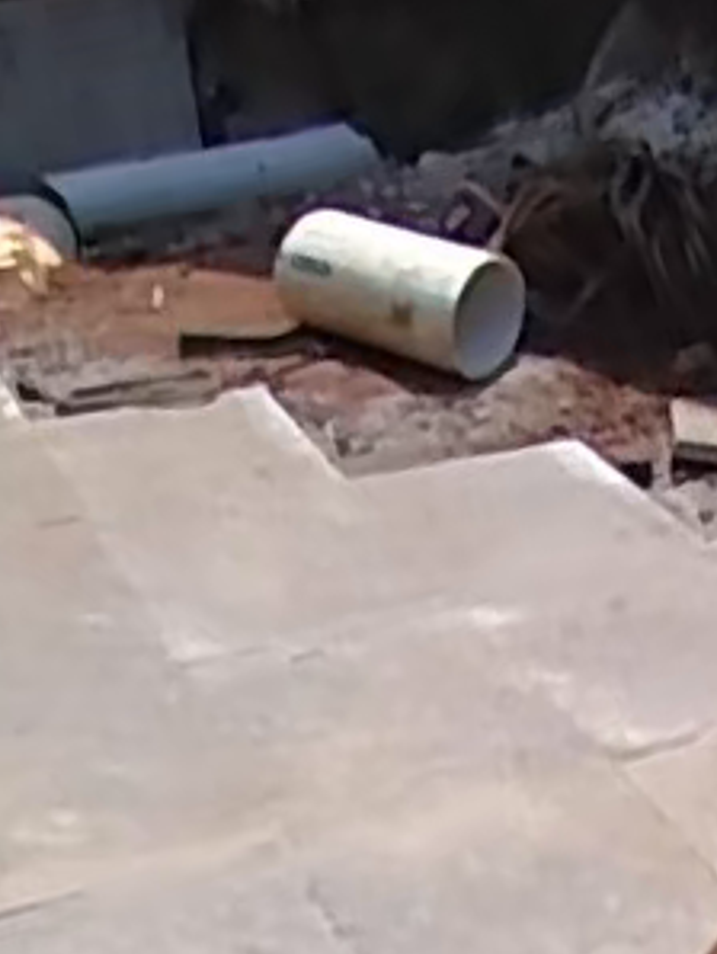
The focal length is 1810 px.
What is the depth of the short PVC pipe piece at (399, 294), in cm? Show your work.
Edge pixels: (278, 249), (523, 330)
Physical size ≈ 18.7 cm
Size in the image = √((523 - 278)² + (330 - 249)²) = 258 px
Depth = focal length · physical size / size in the image = 1810 · 18.7 / 258 = 131.2 cm
